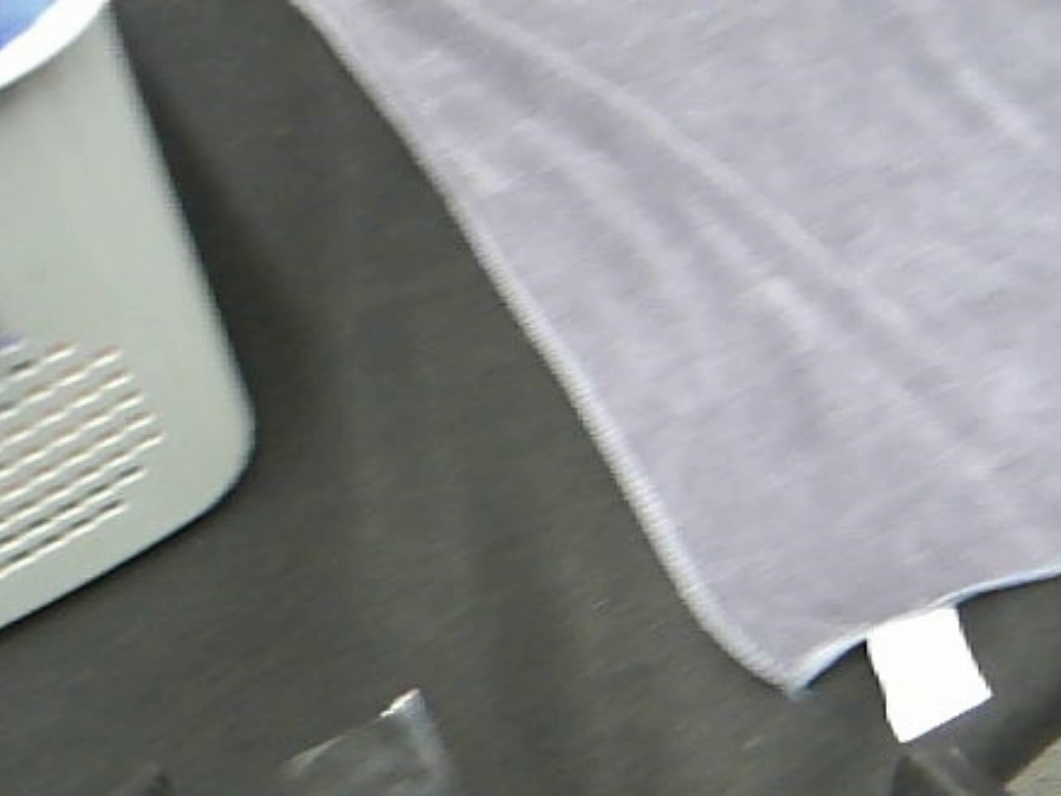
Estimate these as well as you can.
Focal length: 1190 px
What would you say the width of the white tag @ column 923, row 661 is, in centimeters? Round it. Maybe 3 cm.
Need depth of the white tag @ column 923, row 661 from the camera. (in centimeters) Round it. Its depth is about 38 cm.
